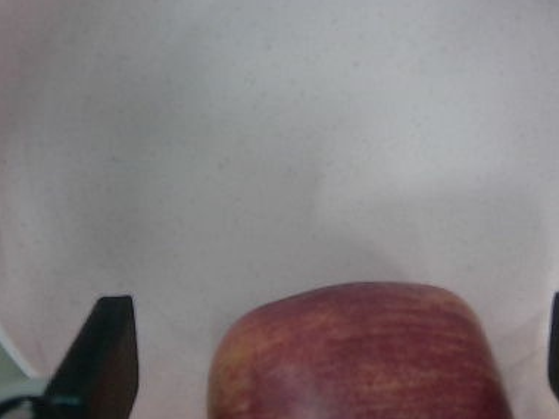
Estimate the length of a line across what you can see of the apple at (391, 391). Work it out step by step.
True span ≈ 5.5 cm
Edges: (209, 391), (503, 391)
Span in pixels = 503 - 209 = 294 px
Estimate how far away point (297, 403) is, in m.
0.117
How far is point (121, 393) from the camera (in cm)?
12.9
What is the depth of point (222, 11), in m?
0.156
